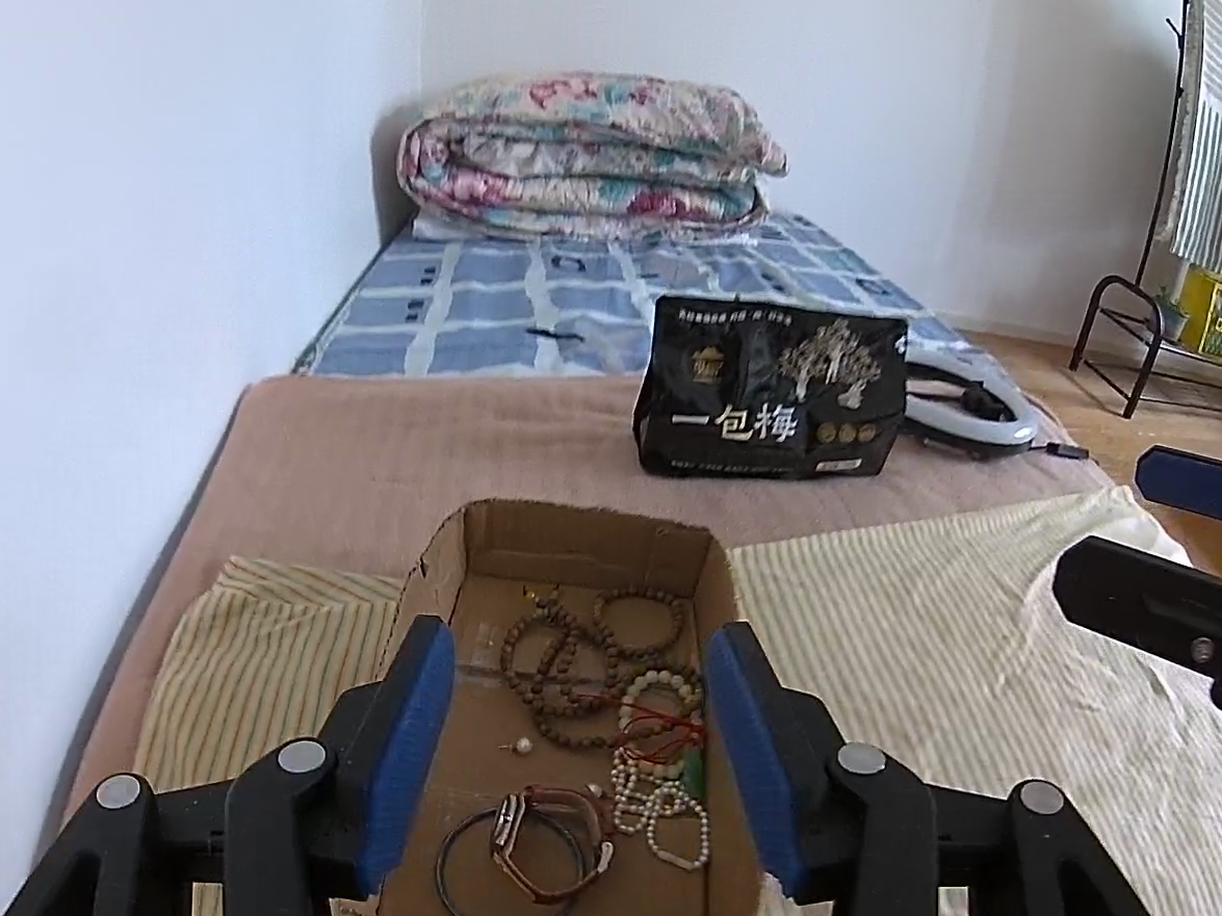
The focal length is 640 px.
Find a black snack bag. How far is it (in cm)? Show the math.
Position in the image: (750, 390)
Edge pixels: (763, 475), (779, 304)
Size in pixels = sqrt((779 - 763)^2 + (475 - 304)^2) = 172 px
True size ≈ 14.5 cm
Depth = focal length * true size / size in pixels = 640 * 14.5 / 172 = 54.0 cm
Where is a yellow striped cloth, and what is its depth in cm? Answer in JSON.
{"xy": [929, 634], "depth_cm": 39.7}
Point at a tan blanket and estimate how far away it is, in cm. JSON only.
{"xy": [345, 475], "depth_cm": 51.4}
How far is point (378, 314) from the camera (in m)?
0.856
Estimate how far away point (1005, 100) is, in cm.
139.0
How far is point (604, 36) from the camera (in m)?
1.331
